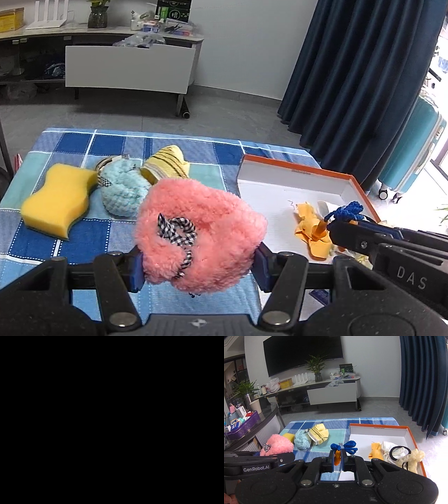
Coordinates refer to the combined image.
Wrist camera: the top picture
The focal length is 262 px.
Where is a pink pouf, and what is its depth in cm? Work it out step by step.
Location: (198, 241)
Opposite edges: (137, 219), (253, 260)
Apparent size = sqrt((253 - 137)^2 + (260 - 219)^2) = 123 px
True size ≈ 5.8 cm
Depth = focal length * true size / apparent size = 262 * 5.8 / 123 = 12.4 cm
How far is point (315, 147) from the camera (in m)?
1.247
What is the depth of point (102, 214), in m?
0.299
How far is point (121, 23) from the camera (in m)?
1.132
